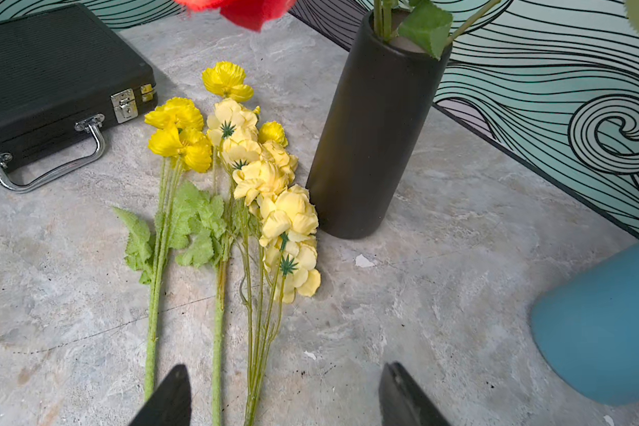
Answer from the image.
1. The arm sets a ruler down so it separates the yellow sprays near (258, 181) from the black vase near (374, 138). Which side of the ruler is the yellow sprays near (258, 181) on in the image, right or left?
left
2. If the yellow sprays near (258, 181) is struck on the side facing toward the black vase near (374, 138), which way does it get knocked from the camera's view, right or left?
left
